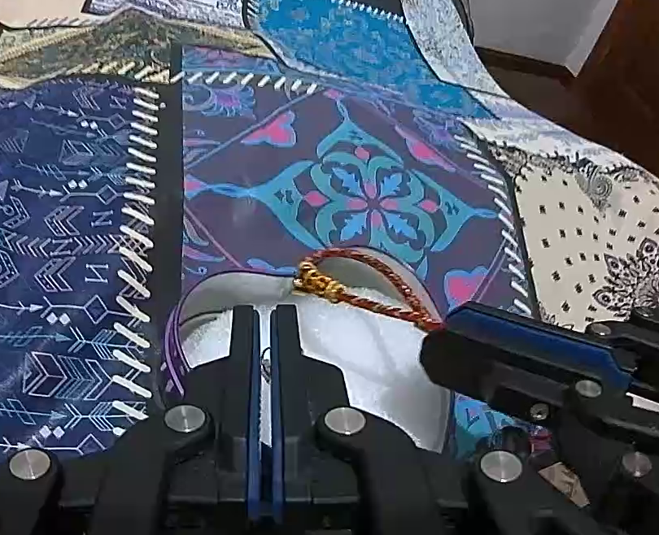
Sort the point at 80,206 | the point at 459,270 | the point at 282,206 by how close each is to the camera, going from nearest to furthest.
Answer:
the point at 80,206, the point at 282,206, the point at 459,270

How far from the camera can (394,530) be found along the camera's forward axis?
0.06 metres

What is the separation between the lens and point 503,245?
10.76 inches

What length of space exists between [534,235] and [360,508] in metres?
0.26

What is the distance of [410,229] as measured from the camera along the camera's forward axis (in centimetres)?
24.7

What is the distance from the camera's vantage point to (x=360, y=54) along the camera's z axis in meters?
0.52

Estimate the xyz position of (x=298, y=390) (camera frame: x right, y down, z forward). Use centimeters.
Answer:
(-0.6, 2.4, 9.6)

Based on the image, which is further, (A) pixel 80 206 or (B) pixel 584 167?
(B) pixel 584 167

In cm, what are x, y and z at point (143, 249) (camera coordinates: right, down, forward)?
(-7.2, -0.6, 18.5)

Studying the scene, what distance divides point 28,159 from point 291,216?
4.85 inches

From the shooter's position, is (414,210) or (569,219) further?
(569,219)

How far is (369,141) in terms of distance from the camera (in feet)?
0.89

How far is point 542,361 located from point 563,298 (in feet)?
0.63

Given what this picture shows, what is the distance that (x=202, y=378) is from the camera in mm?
96

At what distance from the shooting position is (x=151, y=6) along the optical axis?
404 mm

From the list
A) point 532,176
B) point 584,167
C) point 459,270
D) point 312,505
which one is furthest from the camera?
point 584,167

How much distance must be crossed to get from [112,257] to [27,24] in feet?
1.07

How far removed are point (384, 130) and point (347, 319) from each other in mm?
148

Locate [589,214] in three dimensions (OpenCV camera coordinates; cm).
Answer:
(19.3, -3.3, 33.3)

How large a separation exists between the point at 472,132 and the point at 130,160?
232 millimetres

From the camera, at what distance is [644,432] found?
8.8 centimetres

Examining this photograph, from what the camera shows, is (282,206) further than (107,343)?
Yes

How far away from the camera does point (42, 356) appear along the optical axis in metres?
0.15
